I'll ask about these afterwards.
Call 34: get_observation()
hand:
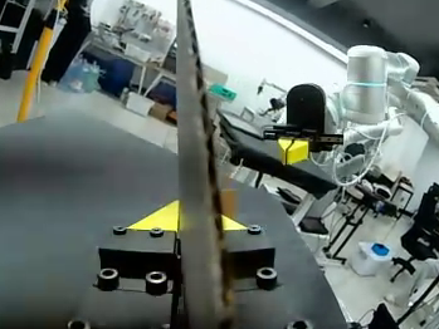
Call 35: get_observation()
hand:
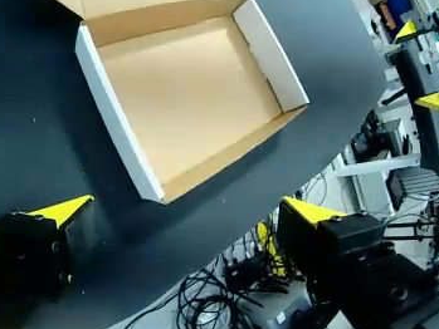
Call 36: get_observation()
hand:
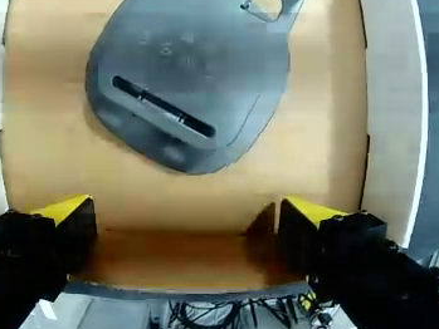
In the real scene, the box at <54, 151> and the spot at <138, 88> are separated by 5 cm, point to point.
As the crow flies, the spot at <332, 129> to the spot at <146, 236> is 10 cm.
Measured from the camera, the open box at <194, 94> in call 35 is 24 cm away.
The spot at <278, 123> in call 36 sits 11 cm from the camera.
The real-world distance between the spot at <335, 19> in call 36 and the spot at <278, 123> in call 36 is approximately 6 cm.
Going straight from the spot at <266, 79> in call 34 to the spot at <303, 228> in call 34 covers 356 cm.
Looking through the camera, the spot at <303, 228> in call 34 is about 188 cm away.
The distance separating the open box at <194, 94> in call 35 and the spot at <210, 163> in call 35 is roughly 7 cm.
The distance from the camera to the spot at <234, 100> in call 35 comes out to 27 cm.
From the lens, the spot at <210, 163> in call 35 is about 23 cm away.
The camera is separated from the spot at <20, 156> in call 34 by 35 cm.
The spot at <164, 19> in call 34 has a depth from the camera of 423 cm.
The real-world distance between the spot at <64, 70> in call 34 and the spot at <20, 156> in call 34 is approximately 322 cm.
